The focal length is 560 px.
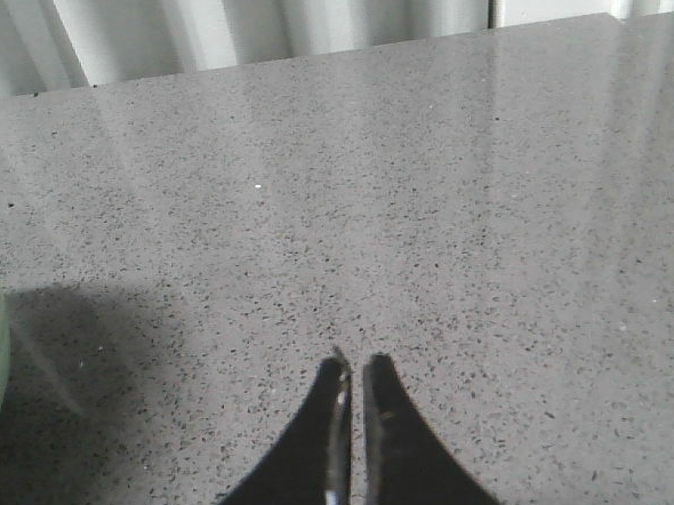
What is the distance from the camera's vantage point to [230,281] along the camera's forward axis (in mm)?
325

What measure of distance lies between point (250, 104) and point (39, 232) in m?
0.216

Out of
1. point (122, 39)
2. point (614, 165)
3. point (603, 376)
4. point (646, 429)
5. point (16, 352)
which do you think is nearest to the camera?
point (646, 429)

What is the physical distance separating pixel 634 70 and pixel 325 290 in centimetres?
35.0

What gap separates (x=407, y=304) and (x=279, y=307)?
0.069m

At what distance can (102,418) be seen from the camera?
0.857 feet

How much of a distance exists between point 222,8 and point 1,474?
18.88 inches

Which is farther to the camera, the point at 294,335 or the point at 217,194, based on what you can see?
the point at 217,194

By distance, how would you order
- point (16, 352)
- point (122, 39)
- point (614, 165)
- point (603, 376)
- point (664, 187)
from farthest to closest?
1. point (122, 39)
2. point (614, 165)
3. point (664, 187)
4. point (16, 352)
5. point (603, 376)

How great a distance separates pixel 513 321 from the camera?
0.272m

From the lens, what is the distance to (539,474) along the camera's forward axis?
0.698 feet

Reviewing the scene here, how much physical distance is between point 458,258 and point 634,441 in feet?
0.419

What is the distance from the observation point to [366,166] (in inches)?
15.97

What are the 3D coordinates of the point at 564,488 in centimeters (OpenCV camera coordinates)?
(8.4, 8.7, 20.7)

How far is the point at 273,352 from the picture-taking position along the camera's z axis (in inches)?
10.96

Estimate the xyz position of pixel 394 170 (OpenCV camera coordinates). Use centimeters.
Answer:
(4.1, -5.8, 39.6)

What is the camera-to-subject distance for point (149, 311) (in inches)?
12.36

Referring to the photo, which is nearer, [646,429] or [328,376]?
[328,376]

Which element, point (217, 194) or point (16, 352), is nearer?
point (16, 352)

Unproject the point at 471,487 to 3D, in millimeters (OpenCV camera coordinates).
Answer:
(16, 29, 69)

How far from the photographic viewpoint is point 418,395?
0.247m

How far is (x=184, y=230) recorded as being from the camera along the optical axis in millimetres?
372

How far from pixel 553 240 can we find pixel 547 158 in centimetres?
9.1
